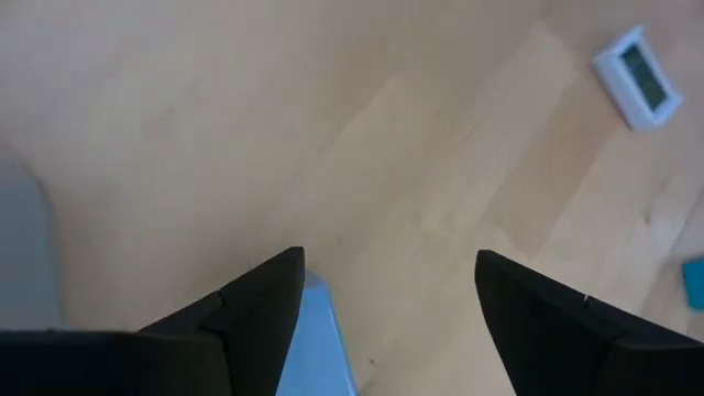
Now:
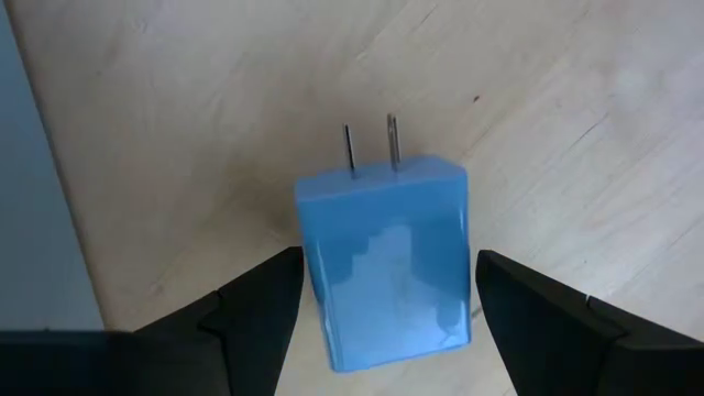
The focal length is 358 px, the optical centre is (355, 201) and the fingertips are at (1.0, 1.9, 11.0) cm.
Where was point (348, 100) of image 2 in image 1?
[264, 242]
